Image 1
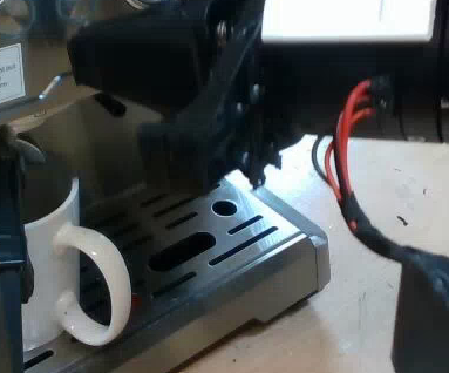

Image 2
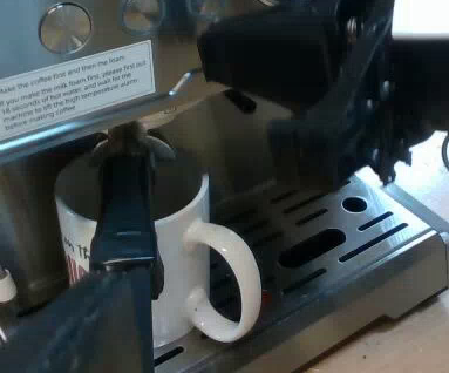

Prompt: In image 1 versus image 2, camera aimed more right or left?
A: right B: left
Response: A: right

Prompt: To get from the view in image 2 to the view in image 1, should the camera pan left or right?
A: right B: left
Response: A: right

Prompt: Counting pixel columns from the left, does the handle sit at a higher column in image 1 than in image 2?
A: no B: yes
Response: A: no

